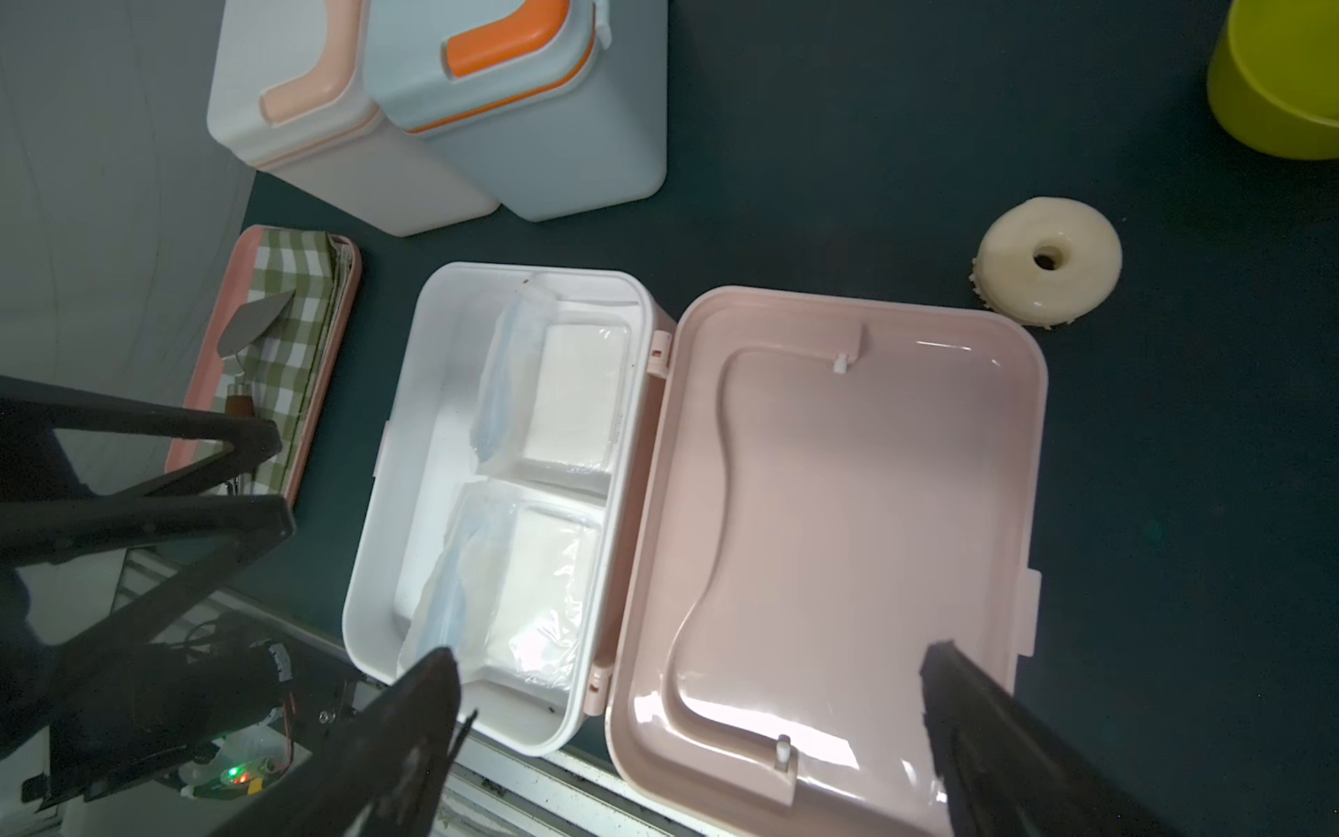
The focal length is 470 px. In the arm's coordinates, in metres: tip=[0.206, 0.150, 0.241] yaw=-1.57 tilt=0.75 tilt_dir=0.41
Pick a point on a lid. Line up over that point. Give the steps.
Lid: pixel (839, 518)
Where the gripper would land: (783, 588)
Gap right in the image ~ 0.027 m
Gap up in the image ~ 0.030 m
Image right, in the arm's axes = (cos(yaw), sin(yaw)) = (cos(-1.57), sin(-1.57)) = (0.001, -1.000)
Image up, in the arm's axes = (-sin(yaw), cos(yaw)) = (1.000, 0.001)
Move = gap right * image right + gap up * image up = 0.027 * (0.001, -1.000) + 0.030 * (1.000, 0.001) = (0.030, -0.027) m
New position = tip + move = (0.206, 0.150) + (0.030, -0.027) = (0.236, 0.123) m
Length of the move = sqrt(0.030**2 + (-0.027)**2) = 0.040 m
Lined up already (within 0.02 m)? 0.040 >= 0.02, so no
